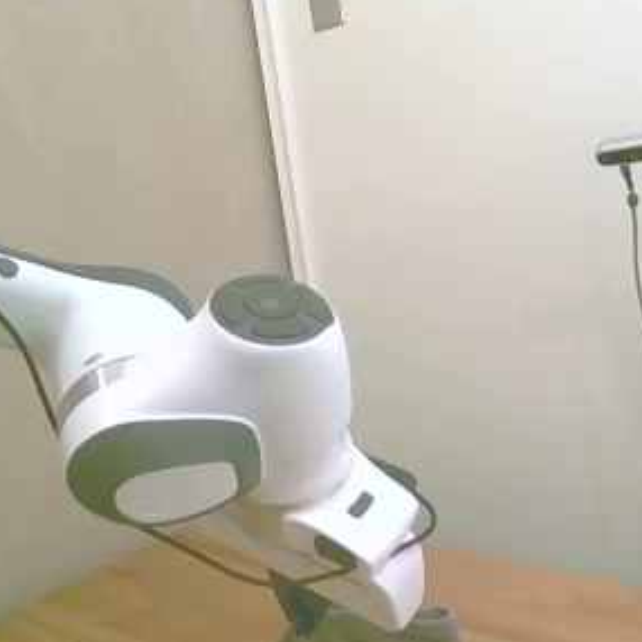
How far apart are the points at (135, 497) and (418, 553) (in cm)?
20.6
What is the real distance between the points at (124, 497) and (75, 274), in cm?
15.7
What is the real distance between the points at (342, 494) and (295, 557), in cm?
9.0
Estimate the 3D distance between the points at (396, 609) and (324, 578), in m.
0.06
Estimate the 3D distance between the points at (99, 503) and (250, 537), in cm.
18.0
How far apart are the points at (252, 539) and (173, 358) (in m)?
0.21
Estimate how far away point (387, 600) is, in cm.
60.2
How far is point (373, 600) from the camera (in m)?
0.62
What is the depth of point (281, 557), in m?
0.66
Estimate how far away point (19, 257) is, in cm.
54.1
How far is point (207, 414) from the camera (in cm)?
49.7
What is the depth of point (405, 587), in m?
0.60
